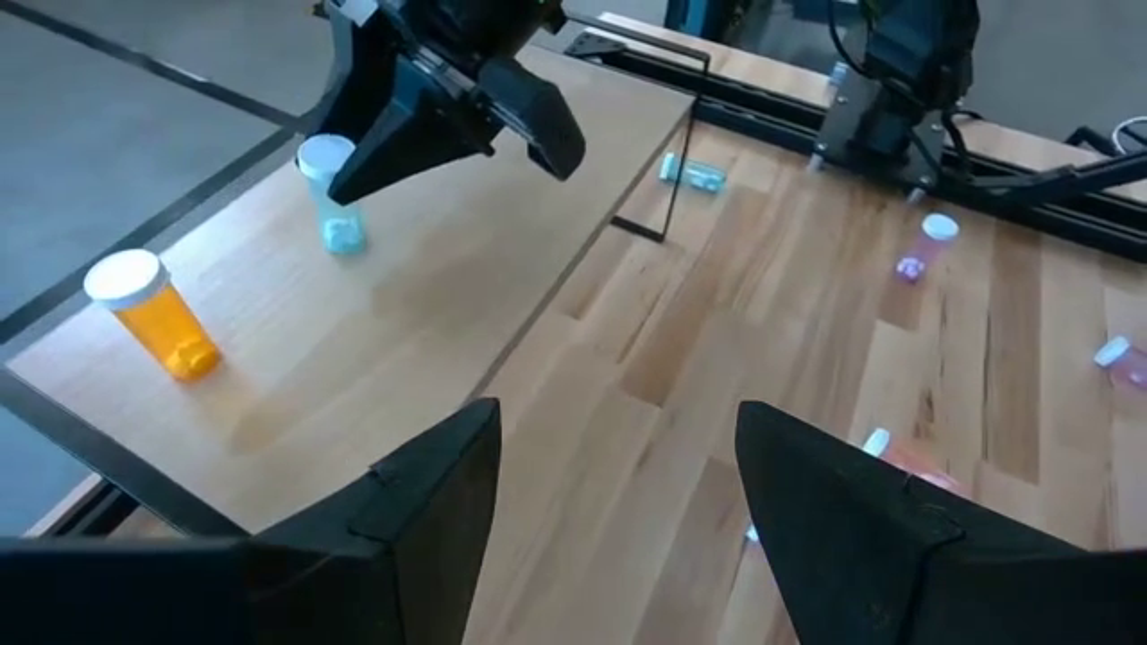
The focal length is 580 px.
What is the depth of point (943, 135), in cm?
60.1
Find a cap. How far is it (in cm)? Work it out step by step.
Position in the image: (328, 149)
Edge pixels: (296, 157), (348, 157)
Span in pixels = 348 − 296 = 52 px
Physical span ≈ 2.4 cm
Depth = focal length × physical span / span in pixels = 580 × 2.4 / 52 = 26.8 cm
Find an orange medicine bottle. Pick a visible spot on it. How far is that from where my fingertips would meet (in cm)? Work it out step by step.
Where the fingertips would meet: at (631, 428), depth ≈ 11.0 cm
Orange medicine bottle: at (129, 287), depth ≈ 22.7 cm
Ahead = object depth − fingertip depth = 22.7 − 11.0 = 11.7 cm
Right of the fingertips ≈ -18.7 cm
Down from the fingertips ≈ -3.5 cm
Distance = √(ahead² + right² + down²) = √(11.7² + (-18.7)² + (-3.5)²) = 22.3 cm
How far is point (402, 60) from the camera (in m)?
0.280
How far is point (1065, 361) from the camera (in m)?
0.485
